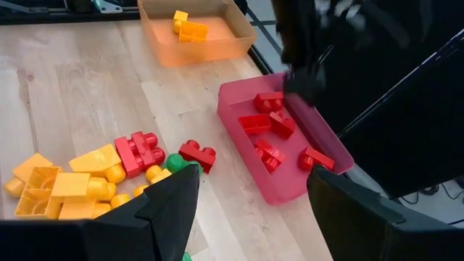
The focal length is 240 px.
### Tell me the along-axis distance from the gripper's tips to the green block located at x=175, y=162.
About 0.245 meters along the axis.

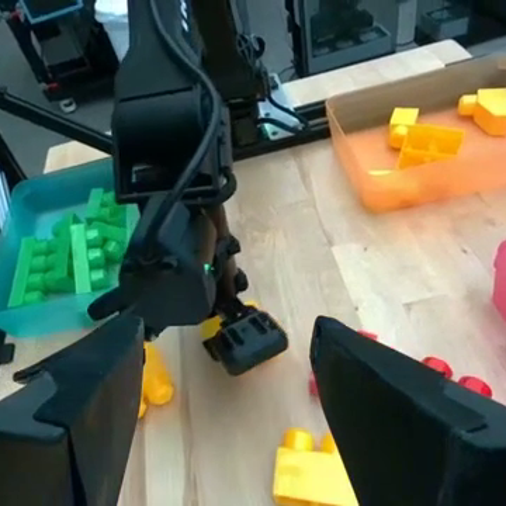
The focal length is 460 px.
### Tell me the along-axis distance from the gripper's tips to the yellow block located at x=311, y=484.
About 0.172 meters along the axis.

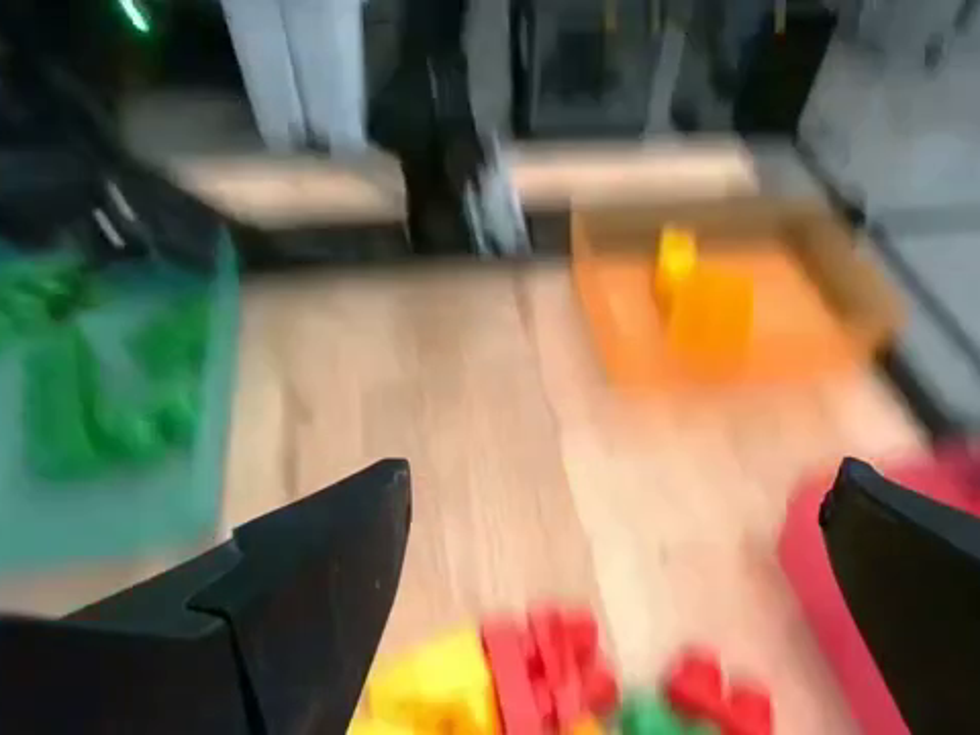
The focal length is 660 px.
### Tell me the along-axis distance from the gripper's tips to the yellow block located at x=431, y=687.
About 0.174 meters along the axis.

